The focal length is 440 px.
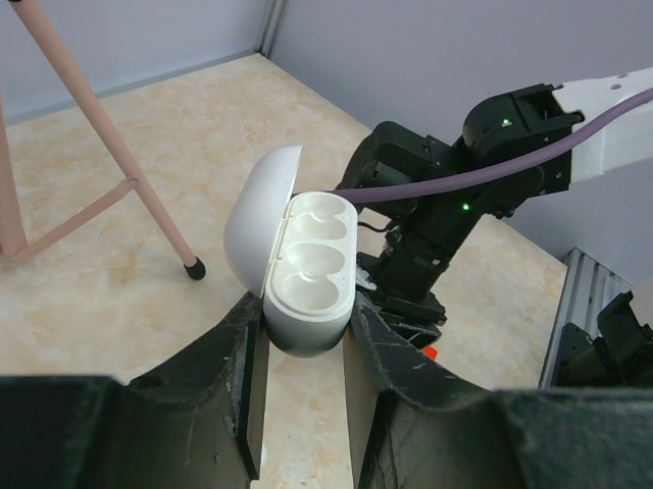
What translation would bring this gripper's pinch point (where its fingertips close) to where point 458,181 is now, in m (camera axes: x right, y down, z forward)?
(0.102, -0.064, 0.171)

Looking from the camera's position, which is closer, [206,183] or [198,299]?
[198,299]

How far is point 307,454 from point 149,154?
423 millimetres

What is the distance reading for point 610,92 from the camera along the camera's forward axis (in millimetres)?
315

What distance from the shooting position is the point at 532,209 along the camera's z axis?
827 millimetres

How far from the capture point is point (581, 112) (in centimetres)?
31.2

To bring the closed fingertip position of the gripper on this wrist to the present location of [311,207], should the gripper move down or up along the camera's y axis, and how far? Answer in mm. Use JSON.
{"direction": "up", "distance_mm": 31}

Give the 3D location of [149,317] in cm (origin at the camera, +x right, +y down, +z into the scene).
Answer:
(-17.6, 7.2, 42.8)

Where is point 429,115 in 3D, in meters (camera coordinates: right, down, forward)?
(0.190, -0.242, 0.834)

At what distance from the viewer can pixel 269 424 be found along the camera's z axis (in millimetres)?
406

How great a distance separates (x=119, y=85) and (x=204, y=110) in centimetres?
13.4

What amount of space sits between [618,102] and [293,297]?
0.303m

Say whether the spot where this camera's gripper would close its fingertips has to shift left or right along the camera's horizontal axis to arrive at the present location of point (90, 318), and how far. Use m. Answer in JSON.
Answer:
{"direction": "left", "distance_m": 0.217}

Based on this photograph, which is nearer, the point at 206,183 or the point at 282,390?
the point at 282,390

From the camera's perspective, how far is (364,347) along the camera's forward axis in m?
0.094

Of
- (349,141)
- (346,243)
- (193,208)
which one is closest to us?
(346,243)

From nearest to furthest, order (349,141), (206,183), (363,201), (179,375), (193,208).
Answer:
(179,375) < (363,201) < (193,208) < (206,183) < (349,141)

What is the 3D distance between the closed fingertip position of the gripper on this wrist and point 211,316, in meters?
0.331

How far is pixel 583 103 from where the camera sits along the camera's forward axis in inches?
12.40

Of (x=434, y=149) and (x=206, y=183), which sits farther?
(x=206, y=183)

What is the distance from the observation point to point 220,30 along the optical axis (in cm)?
79.2

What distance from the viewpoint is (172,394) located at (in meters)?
0.064

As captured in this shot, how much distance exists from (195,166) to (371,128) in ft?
1.418

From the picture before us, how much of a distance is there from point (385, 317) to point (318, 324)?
0.302m

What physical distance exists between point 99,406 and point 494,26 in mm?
815

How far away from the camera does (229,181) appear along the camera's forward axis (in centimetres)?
60.0

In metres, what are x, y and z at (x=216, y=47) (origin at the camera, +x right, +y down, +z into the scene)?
(-0.205, -0.368, 0.808)
